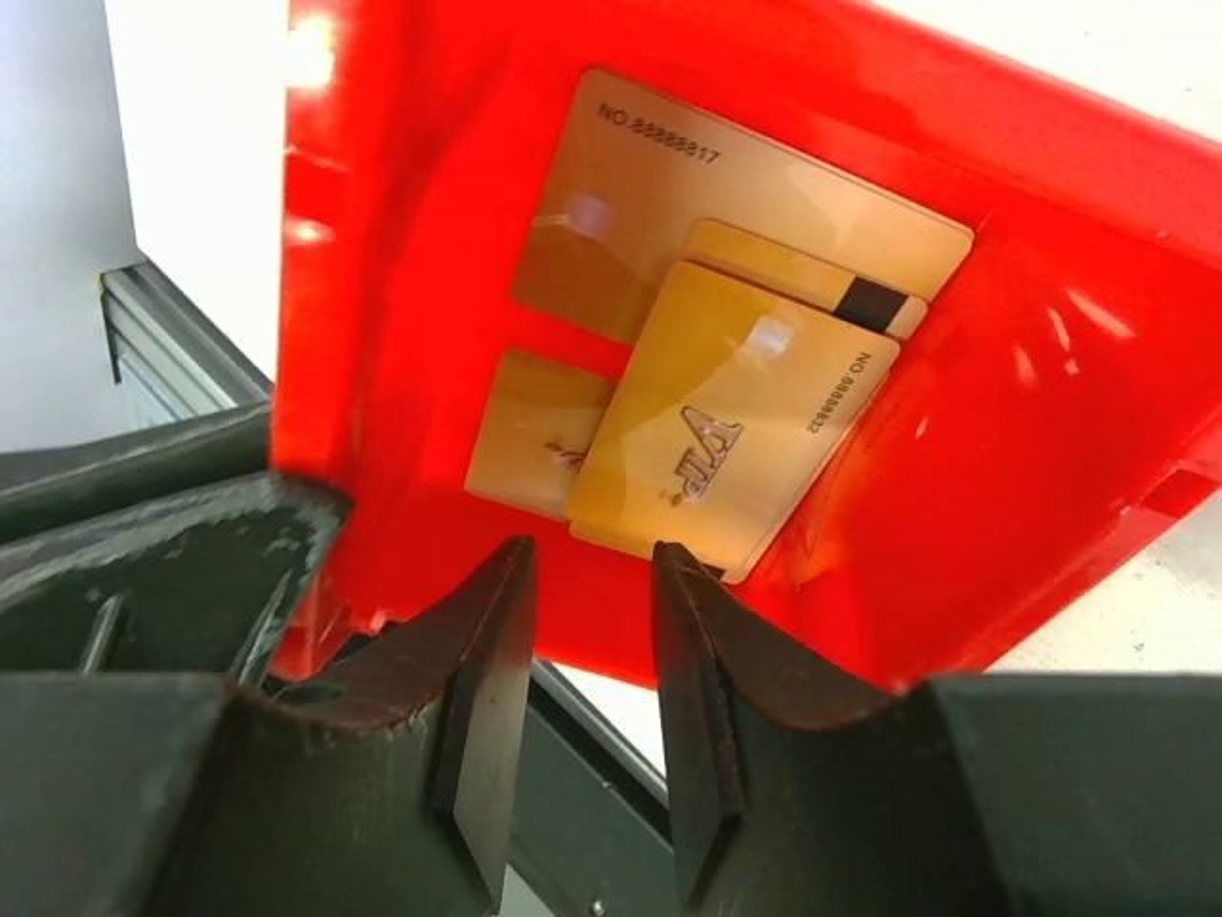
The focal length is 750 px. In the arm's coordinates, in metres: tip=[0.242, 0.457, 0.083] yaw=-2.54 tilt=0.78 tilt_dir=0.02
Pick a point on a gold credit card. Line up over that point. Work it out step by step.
Gold credit card: at (745, 383)
Spot straight below the gripper: (724, 462)
Error right in the picture ≈ 0.004 m
Error up in the picture ≈ 0.022 m
Picture right, in the arm's axes = (cos(yaw), sin(yaw)) = (cos(-2.54), sin(-2.54)) = (-0.824, -0.566)
Picture up, in the arm's axes = (-sin(yaw), cos(yaw)) = (0.566, -0.824)
Move = error right * picture right + error up * picture up = 0.004 * (-0.824, -0.566) + 0.022 * (0.566, -0.824) = (0.009, -0.020) m
Goal = tip + move = (0.242, 0.457) + (0.009, -0.020) = (0.251, 0.437) m
Distance to move = sqrt(0.009^2 + (-0.020)^2) = 0.022 m
Lined up before the move (within 0.02 m)? 0.022 >= 0.02, so no
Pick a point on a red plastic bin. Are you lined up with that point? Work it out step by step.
Red plastic bin: at (1041, 430)
Spot straight below the gripper: (724, 462)
Error right in the picture ≈ 0.067 m
Error up in the picture ≈ 0.035 m
Picture right, in the arm's axes = (cos(yaw), sin(yaw)) = (cos(-2.54), sin(-2.54)) = (-0.824, -0.566)
Picture up, in the arm's axes = (-sin(yaw), cos(yaw)) = (0.566, -0.824)
Move = error right * picture right + error up * picture up = 0.067 * (-0.824, -0.566) + 0.035 * (0.566, -0.824) = (-0.035, -0.067) m
Goal = tip + move = (0.242, 0.457) + (-0.035, -0.067) = (0.207, 0.390) m
Distance to move = sqrt((-0.035)^2 + (-0.067)^2) = 0.076 m
Lined up (within 0.02 m)? 0.076 >= 0.02, so no
